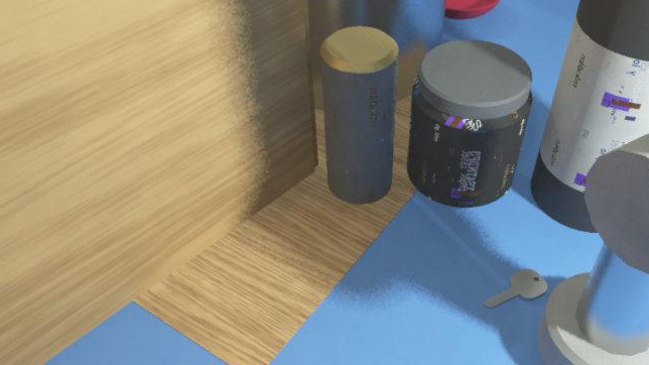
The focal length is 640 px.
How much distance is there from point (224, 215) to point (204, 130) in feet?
0.271

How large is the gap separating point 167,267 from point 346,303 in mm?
132

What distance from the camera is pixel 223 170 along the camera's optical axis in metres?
0.458

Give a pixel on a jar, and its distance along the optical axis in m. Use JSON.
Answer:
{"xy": [468, 122], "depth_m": 0.444}

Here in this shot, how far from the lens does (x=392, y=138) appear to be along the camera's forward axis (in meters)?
0.480

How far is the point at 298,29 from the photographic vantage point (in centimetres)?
44.3

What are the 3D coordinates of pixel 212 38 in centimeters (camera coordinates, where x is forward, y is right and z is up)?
(39.3, -6.7, 8.6)

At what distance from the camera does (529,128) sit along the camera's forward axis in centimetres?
57.3

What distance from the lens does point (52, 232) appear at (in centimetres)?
37.8

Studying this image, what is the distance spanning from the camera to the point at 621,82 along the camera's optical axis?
0.392 metres

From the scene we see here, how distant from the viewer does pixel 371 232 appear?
492 mm

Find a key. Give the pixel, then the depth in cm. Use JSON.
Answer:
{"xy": [520, 288], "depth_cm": 44.5}

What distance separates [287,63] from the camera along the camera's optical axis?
45.2cm

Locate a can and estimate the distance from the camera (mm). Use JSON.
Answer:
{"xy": [359, 112], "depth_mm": 442}

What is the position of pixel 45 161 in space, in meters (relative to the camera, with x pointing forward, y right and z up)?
(0.352, -0.149, 0.011)

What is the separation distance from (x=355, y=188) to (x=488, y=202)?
10.6 cm

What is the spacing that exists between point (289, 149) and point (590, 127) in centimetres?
22.0
